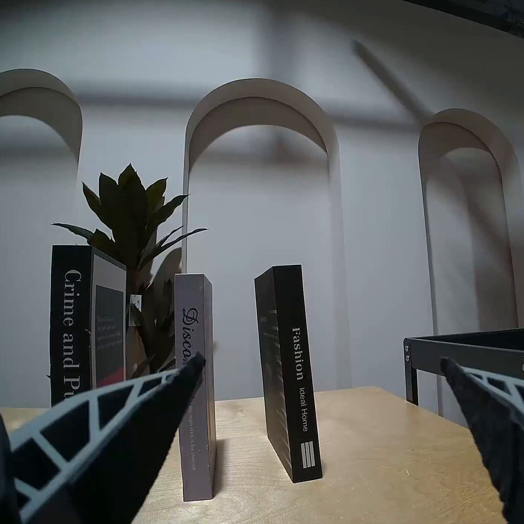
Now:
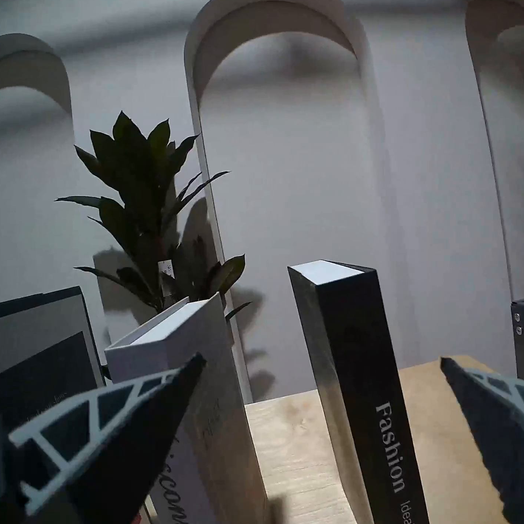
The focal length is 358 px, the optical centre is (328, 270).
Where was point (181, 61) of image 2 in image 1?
[183, 131]
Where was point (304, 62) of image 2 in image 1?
[284, 153]
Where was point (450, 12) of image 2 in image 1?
[408, 130]
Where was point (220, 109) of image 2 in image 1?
[208, 178]
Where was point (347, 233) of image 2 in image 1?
hidden
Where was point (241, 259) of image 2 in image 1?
hidden
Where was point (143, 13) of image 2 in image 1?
[158, 85]
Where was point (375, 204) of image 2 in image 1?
[327, 277]
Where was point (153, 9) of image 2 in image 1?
[167, 84]
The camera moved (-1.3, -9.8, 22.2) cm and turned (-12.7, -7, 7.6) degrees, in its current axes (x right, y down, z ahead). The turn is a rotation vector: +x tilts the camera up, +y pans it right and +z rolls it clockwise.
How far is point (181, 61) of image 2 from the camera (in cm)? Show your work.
Same point in image 1: (183, 131)
Lens distortion: too large to triangulate
Depth ≈ 137.1 cm
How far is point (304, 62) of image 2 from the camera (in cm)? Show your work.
Same point in image 1: (284, 153)
Lens distortion: too large to triangulate
Depth ≈ 164.0 cm
